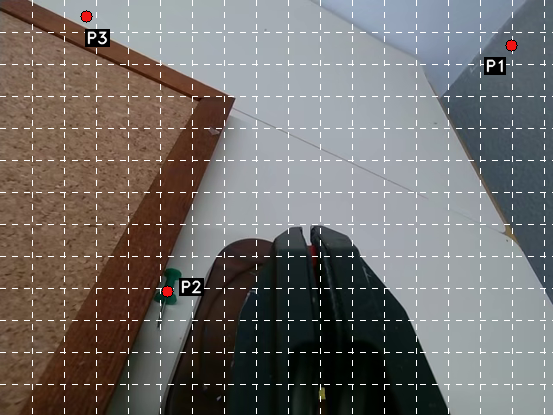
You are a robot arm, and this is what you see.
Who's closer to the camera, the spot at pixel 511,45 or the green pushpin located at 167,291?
the green pushpin located at 167,291
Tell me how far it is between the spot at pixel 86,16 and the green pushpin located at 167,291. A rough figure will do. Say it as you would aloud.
nineteen centimetres
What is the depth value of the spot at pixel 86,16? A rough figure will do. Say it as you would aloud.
twenty-one centimetres
